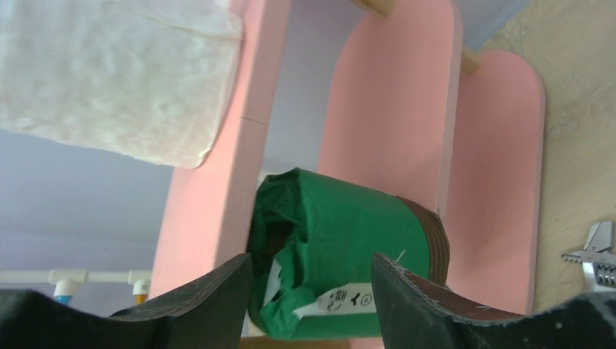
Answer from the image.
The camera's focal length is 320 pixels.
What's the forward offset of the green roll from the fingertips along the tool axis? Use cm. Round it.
3

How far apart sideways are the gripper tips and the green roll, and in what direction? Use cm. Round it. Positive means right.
1

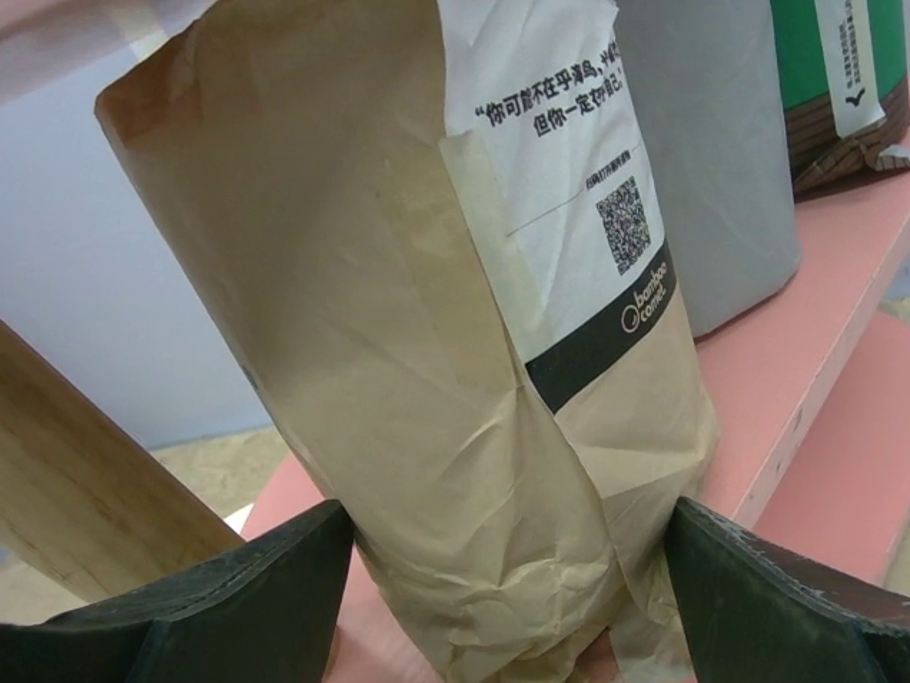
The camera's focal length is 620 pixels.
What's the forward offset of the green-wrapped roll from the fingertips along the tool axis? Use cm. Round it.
15

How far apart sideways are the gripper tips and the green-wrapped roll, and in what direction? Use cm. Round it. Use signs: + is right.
12

